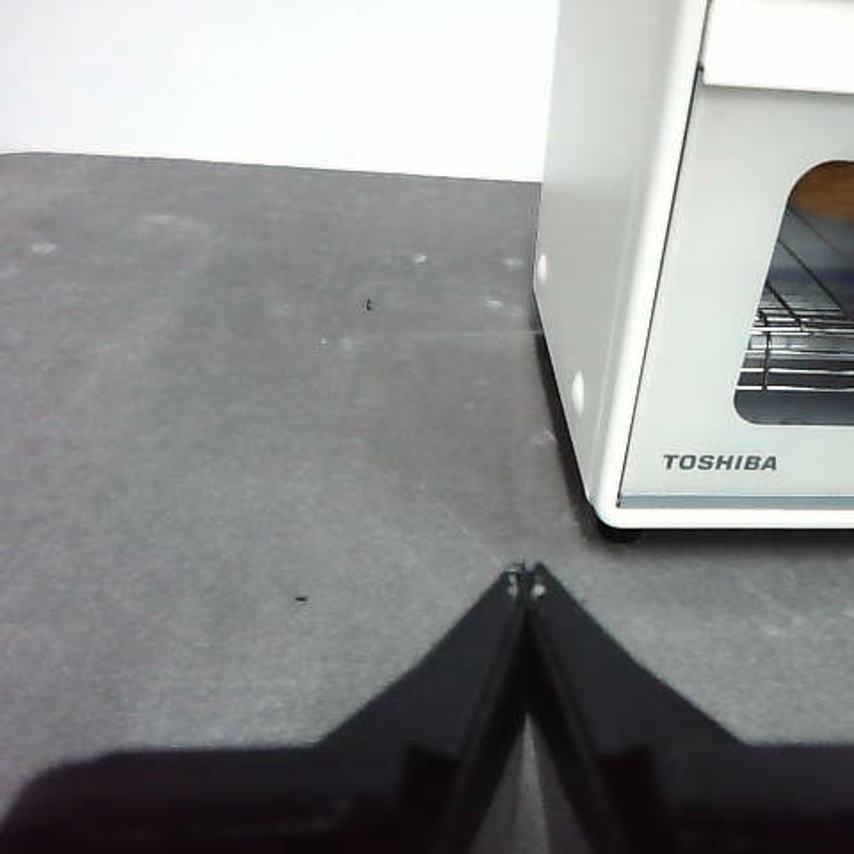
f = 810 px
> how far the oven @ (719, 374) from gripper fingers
6.1 in.
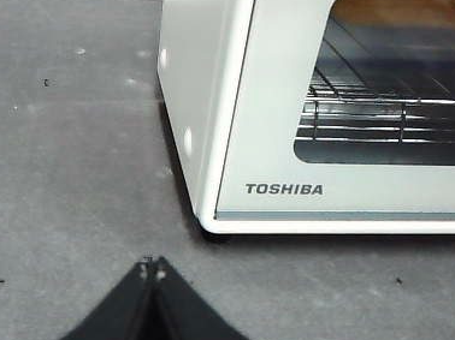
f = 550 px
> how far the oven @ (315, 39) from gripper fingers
6.1 in.
